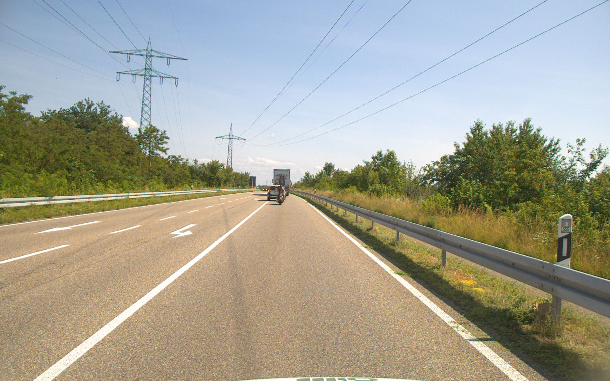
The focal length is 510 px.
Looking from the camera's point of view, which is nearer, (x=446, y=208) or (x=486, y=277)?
(x=486, y=277)

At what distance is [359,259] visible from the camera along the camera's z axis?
10.8 m

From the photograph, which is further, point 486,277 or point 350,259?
point 350,259

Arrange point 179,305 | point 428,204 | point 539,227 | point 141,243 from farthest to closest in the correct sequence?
point 428,204 > point 539,227 > point 141,243 > point 179,305

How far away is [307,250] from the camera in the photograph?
1215 cm

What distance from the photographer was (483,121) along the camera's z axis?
142ft

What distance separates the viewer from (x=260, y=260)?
1057 cm

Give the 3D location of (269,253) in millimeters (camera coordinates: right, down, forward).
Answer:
(-924, 1430, 11701)

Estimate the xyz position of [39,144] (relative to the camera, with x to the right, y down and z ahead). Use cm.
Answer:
(-2186, -327, 4145)

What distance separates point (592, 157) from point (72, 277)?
28.2 metres

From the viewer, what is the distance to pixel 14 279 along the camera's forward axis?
798cm

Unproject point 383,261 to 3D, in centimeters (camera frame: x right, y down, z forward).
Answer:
(151, 146, 1053)

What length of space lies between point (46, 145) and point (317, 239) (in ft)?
115

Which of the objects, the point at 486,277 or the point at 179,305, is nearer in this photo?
the point at 179,305

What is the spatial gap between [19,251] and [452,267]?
9.01 m

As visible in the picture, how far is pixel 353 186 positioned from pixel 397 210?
28.5 meters

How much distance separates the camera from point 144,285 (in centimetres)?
782

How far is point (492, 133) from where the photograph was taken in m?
45.6

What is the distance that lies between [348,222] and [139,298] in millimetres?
14656

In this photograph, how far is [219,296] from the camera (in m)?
7.15

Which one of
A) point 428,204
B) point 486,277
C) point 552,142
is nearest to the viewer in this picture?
point 486,277

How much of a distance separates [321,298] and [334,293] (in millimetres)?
391

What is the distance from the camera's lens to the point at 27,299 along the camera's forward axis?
6.76m
